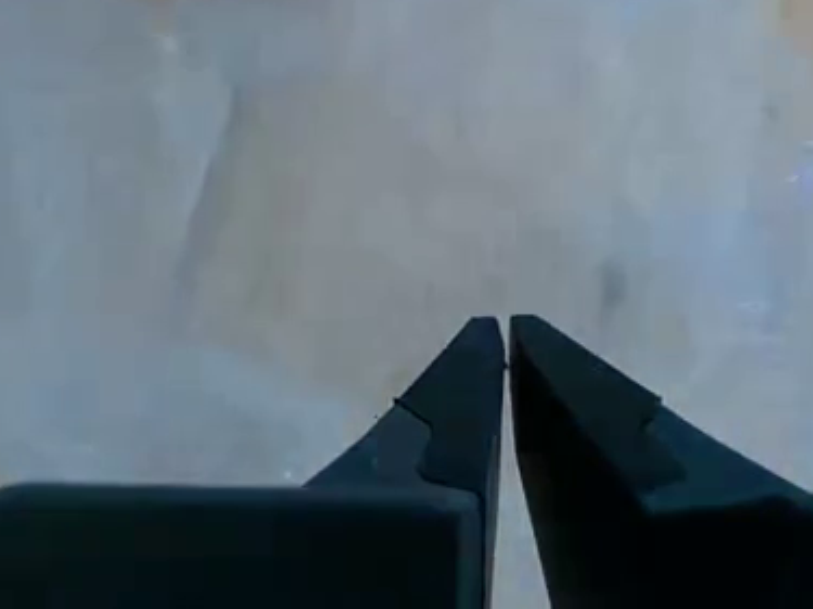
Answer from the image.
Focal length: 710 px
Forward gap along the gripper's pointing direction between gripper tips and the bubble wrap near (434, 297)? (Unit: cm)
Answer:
About 9 cm
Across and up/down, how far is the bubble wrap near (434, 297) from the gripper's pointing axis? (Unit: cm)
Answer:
Left: 1 cm, then down: 3 cm
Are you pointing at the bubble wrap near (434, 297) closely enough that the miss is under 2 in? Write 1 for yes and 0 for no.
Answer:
1
